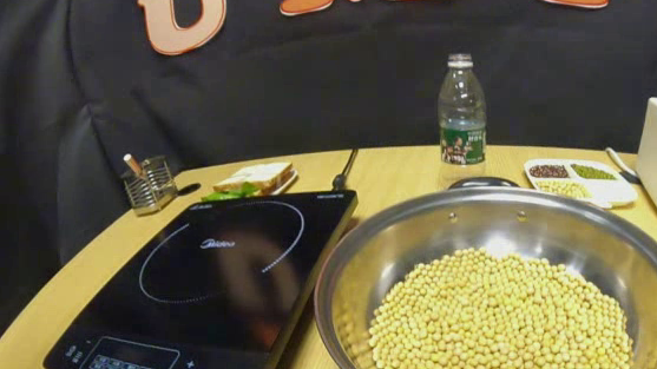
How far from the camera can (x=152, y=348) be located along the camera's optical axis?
0.759 feet

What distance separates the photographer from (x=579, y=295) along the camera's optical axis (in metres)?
0.235

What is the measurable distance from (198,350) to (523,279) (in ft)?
0.845

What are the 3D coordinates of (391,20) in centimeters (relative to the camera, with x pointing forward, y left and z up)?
(70.5, -10.0, 39.1)

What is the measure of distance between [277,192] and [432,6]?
0.511 metres

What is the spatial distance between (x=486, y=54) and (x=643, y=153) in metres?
0.377

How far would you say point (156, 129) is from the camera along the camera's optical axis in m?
0.971

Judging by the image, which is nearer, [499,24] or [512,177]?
[512,177]

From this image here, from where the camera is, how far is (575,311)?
8.68 inches

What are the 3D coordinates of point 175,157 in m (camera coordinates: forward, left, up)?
(0.999, 0.428, 0.110)

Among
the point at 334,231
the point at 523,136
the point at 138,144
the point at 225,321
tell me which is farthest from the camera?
the point at 138,144

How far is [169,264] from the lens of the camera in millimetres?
350

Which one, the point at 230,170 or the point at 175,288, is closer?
the point at 175,288

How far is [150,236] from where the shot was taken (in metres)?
0.563

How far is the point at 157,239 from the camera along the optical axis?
41.9 cm

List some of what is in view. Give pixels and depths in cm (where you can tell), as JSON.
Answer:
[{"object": "small wire holder", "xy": [148, 184]}, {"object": "sandwich plate", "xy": [254, 178], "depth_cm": 58.5}, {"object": "black induction cooktop", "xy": [209, 301], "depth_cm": 27.6}, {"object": "water bottle", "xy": [461, 110]}]

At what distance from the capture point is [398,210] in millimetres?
314

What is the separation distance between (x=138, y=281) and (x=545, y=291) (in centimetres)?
37.4
